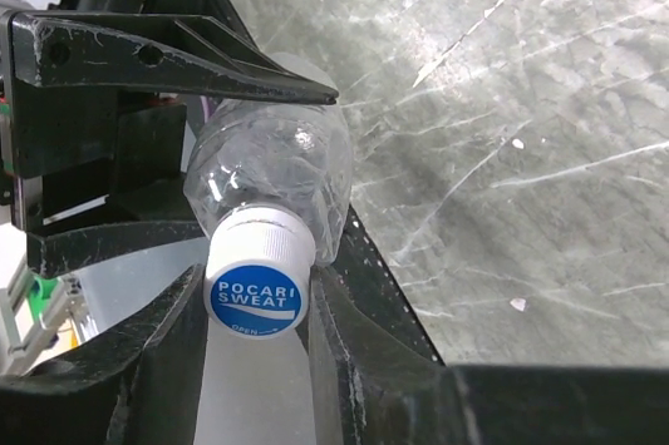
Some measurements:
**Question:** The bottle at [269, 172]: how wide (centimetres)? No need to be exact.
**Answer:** Maybe 6 cm.

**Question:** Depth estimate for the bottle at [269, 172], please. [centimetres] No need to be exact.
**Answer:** About 17 cm from the camera.

